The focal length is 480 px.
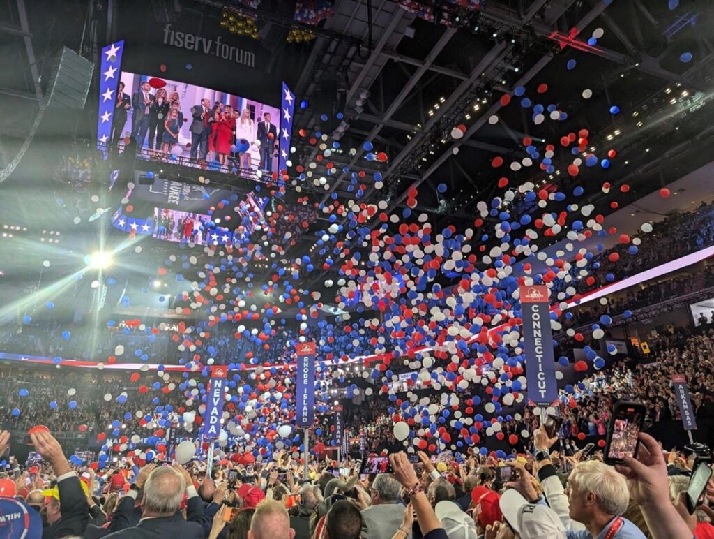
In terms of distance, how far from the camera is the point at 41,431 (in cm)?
214

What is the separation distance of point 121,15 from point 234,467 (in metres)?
8.88

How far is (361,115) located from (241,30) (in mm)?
2783

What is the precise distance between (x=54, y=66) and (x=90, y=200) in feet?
12.2

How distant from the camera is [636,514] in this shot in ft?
6.65

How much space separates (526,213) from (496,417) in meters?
5.28

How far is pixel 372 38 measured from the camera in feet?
28.1

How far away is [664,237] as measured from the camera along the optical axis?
13.6m

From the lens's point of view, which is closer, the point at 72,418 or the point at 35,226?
the point at 35,226

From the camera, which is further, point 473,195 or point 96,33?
point 473,195

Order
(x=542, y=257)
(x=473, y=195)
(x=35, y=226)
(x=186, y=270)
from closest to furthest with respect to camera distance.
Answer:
(x=542, y=257), (x=35, y=226), (x=473, y=195), (x=186, y=270)

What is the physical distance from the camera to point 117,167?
8.59m

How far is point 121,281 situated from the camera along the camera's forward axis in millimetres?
17594

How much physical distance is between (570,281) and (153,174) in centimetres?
1238

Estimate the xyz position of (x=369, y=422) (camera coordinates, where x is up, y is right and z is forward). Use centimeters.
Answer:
(-640, 51, 2028)

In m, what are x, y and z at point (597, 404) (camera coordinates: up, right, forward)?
(-3.43, 6.10, 12.27)

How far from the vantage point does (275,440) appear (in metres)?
18.1

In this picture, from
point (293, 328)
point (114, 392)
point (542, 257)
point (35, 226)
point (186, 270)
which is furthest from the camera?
point (293, 328)

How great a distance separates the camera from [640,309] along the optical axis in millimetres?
14438

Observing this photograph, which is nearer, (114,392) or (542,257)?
(542,257)

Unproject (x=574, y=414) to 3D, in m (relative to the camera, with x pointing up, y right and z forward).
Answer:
(-3.76, 5.67, 12.56)

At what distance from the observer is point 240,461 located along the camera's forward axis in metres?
12.4

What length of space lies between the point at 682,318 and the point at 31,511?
17.1 m
